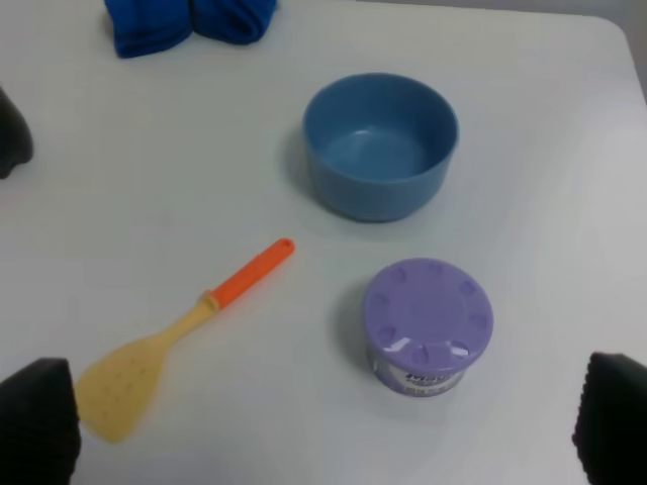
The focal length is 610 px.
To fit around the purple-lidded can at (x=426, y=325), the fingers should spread 2.9 inches.
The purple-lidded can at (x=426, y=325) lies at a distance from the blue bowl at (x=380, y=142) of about 7.8 inches.
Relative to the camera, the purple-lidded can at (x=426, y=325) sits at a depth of 13.8 inches.
